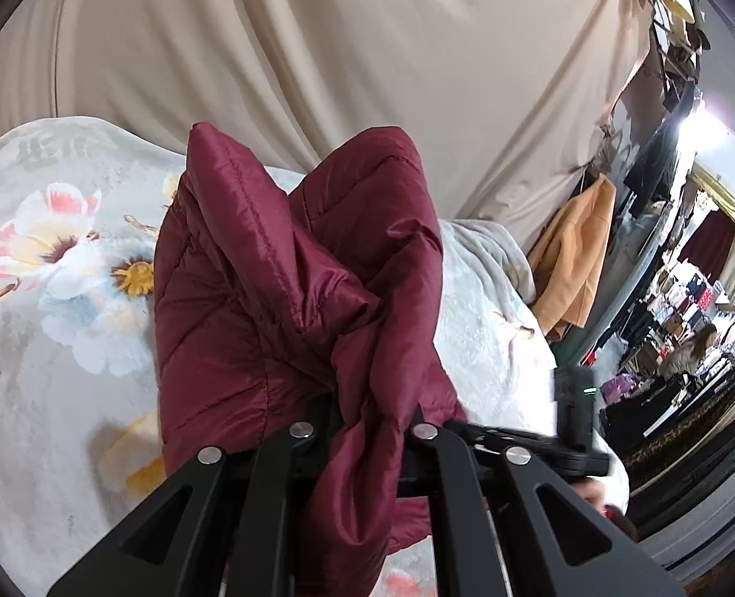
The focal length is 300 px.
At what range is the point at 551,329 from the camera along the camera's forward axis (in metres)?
0.875

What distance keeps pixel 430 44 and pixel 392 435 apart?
22.18 inches

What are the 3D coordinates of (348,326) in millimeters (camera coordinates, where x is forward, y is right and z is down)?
(105, -7, 10)

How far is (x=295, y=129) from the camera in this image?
465mm

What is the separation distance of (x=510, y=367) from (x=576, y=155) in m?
0.661

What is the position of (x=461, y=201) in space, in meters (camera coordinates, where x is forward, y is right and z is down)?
(0.765, 0.256, -0.263)

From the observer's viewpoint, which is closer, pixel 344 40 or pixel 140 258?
pixel 140 258

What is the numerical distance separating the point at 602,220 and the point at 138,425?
105.4cm

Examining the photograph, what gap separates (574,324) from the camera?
0.793 meters

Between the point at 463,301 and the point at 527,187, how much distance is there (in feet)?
1.319

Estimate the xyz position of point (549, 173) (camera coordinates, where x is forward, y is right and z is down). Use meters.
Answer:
(0.692, 0.520, -0.355)

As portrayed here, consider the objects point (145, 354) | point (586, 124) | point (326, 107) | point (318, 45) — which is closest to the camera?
point (145, 354)

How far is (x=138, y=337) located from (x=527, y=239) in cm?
94.2

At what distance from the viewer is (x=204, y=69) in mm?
308

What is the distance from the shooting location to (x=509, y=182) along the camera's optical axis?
27.11 inches

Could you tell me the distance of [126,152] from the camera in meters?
0.337

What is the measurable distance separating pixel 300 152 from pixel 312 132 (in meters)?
0.048

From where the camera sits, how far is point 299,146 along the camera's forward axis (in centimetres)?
49.8

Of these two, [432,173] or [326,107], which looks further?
[432,173]

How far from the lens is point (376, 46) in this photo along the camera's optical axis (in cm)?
35.6

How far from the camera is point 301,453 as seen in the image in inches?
2.84

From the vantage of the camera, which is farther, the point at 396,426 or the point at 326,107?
the point at 326,107

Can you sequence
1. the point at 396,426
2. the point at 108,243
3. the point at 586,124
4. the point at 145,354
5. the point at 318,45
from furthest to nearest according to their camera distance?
the point at 586,124
the point at 318,45
the point at 108,243
the point at 145,354
the point at 396,426
